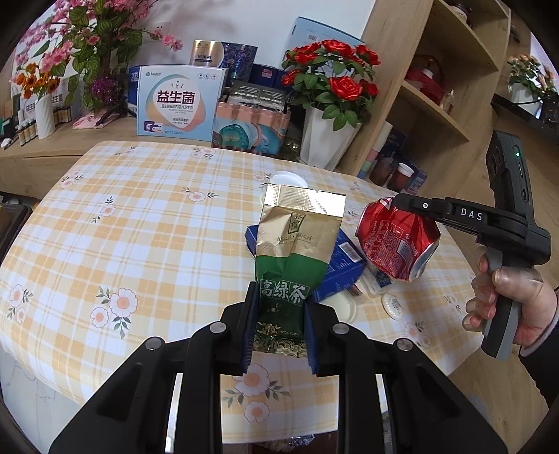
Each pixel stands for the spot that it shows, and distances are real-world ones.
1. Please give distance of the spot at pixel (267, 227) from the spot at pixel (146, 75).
It comes to 67.9cm.
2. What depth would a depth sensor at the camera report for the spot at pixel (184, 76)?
Roughly 44.6cm.
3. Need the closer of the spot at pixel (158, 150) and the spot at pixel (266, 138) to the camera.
The nearer one is the spot at pixel (158, 150).
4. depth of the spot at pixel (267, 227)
9.1cm or so.
